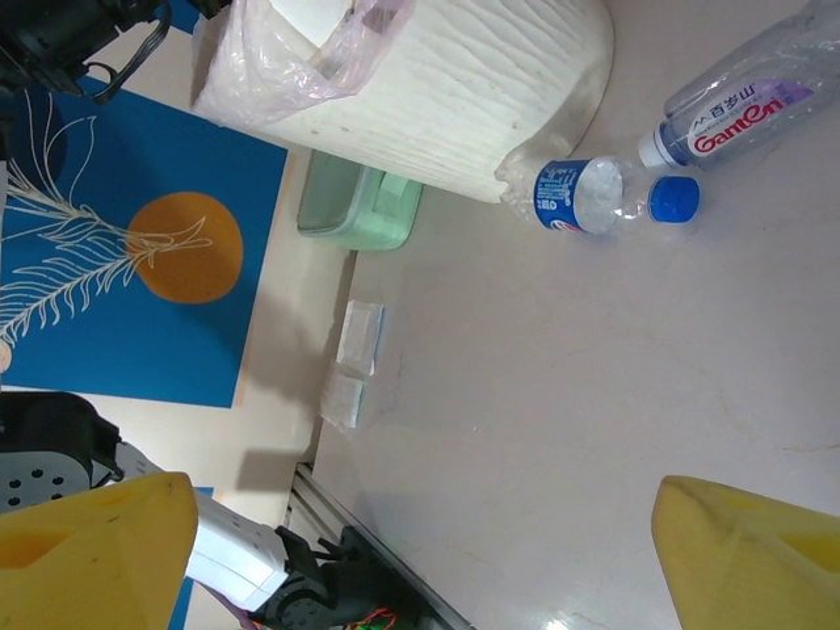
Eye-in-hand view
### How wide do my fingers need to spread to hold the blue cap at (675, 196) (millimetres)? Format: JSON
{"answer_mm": 32}

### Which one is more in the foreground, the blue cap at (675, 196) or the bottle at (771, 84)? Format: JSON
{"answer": "bottle"}

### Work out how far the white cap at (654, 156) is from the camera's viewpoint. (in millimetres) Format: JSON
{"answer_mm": 344}

